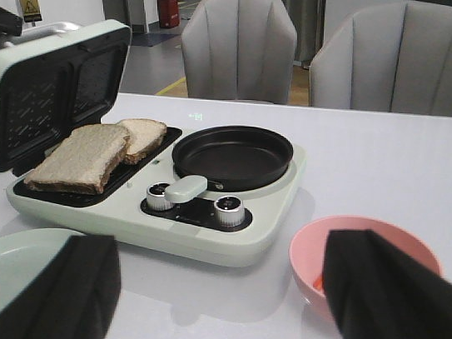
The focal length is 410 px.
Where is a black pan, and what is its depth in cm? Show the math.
Location: (239, 157)
Endpoints: (173, 158), (290, 158)
Apparent span = 290 - 173 = 117 px
True span ≈ 15.5 cm
Depth = focal length × true span / apparent span = 410 × 15.5 / 117 = 54.3 cm
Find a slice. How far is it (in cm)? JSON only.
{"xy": [79, 167], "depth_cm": 52.5}
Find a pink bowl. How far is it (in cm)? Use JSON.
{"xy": [307, 246], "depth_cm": 41.7}
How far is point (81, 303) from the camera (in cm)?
7.7
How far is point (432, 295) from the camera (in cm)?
6.6
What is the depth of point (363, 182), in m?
0.612
